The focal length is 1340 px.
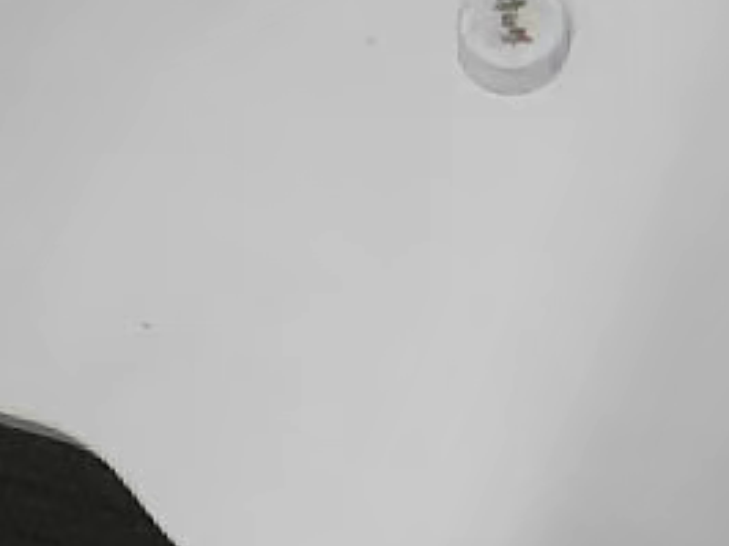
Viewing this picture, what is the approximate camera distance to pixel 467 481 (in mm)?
320

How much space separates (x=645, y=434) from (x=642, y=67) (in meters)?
0.100

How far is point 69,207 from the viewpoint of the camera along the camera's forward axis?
0.365 metres

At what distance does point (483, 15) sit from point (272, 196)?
0.242 feet

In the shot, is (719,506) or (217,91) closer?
(719,506)

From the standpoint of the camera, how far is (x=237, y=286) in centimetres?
34.9

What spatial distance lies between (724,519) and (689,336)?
4.7 centimetres

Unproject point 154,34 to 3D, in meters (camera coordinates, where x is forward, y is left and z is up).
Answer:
(0.381, 0.056, 0.064)

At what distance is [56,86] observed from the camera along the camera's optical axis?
0.379 m

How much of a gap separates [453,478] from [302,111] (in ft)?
0.356

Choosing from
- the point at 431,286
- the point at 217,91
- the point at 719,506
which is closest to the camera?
the point at 719,506

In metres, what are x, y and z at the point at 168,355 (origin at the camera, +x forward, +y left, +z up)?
(0.345, 0.049, -0.021)

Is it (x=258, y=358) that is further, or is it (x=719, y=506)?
(x=258, y=358)

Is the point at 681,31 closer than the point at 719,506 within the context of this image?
No

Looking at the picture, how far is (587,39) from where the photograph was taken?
0.360 metres

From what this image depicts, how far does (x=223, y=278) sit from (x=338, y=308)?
0.102 feet

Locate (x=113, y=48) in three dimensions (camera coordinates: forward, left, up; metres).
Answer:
(0.381, 0.067, 0.060)

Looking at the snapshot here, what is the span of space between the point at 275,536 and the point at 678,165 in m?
0.138

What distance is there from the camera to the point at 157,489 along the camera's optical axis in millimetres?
332

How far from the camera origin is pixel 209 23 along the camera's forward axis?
37.9cm

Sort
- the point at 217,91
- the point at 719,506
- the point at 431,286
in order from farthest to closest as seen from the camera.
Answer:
the point at 217,91 → the point at 431,286 → the point at 719,506

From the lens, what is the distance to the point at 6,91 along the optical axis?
38.1cm

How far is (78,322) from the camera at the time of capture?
352mm
